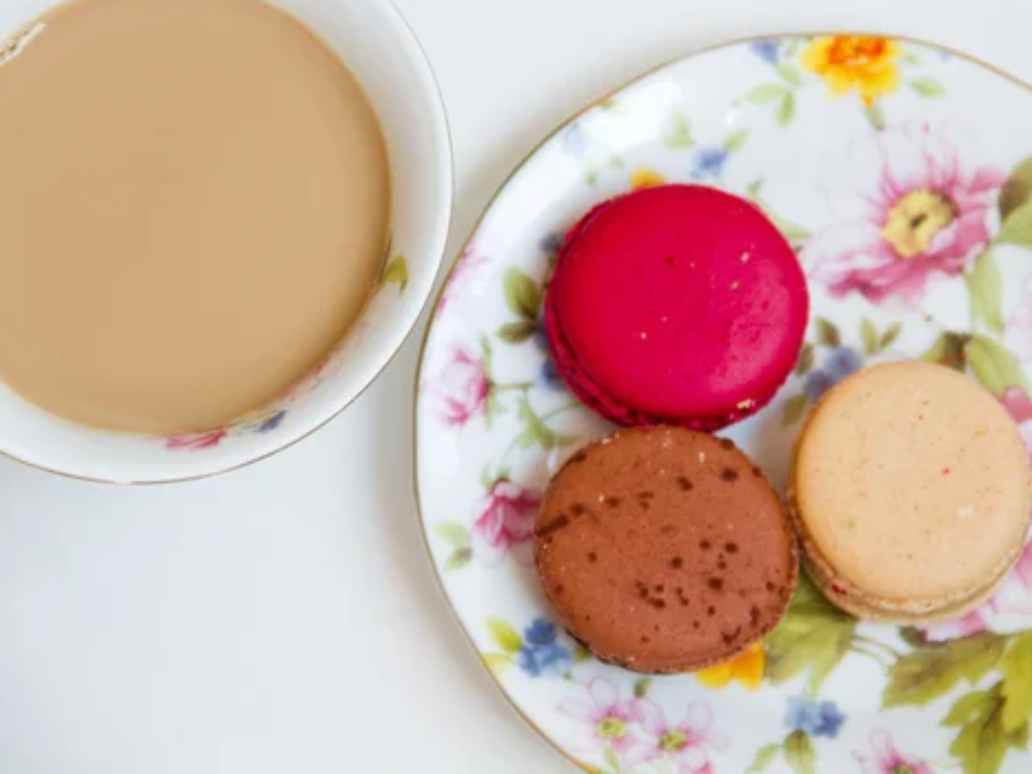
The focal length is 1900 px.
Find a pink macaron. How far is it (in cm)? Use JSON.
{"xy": [675, 309], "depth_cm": 32.2}
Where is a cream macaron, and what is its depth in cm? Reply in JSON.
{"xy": [911, 493], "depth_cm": 32.8}
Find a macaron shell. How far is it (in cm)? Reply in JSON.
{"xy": [664, 551], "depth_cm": 32.2}
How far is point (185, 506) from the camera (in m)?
0.340
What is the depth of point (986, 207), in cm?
34.1
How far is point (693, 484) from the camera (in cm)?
32.3
